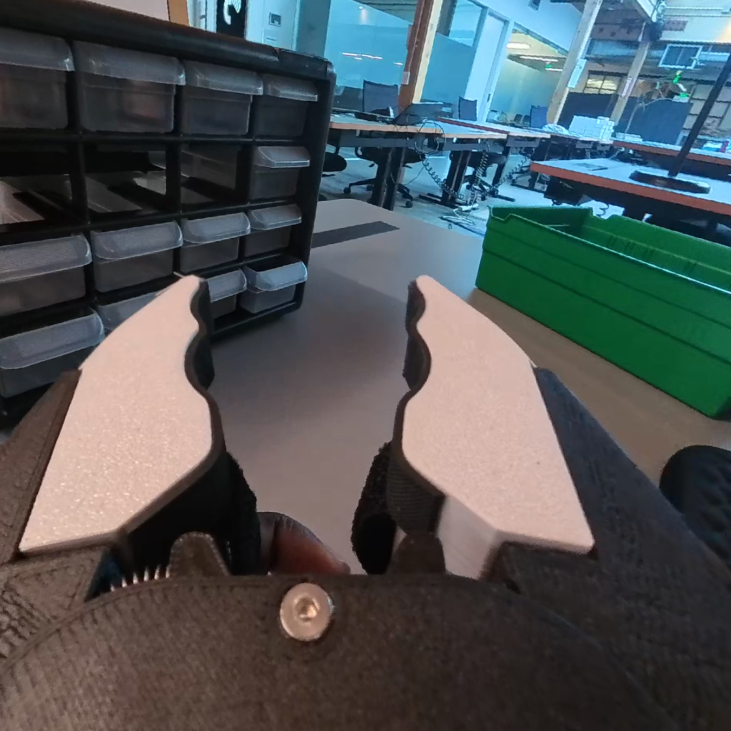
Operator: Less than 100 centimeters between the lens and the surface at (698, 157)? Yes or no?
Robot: No.
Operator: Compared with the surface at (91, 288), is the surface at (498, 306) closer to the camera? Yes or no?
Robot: No.
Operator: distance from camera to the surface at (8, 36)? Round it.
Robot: The surface at (8, 36) sits about 15 centimeters away.
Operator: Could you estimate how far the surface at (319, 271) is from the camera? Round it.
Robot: The camera is 52 centimeters from the surface at (319, 271).
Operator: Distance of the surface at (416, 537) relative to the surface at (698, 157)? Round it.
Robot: 298 centimeters
